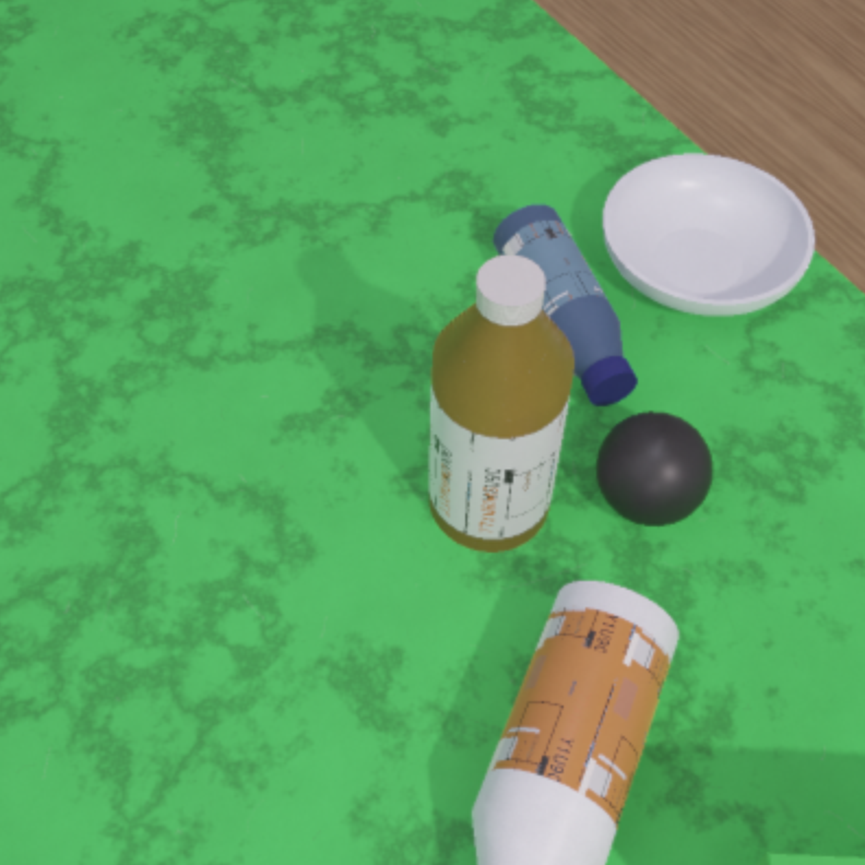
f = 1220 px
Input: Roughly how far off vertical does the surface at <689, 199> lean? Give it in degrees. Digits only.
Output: 60
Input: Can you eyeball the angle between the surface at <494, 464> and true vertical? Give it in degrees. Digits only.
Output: 0
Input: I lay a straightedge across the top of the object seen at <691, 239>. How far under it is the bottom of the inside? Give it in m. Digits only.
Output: 0.03
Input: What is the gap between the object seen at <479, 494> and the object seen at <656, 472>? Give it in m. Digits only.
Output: 0.02
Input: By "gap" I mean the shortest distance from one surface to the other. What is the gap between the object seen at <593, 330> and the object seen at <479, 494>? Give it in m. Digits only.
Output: 0.05
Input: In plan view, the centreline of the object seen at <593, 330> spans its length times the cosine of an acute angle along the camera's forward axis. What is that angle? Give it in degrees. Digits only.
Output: 21
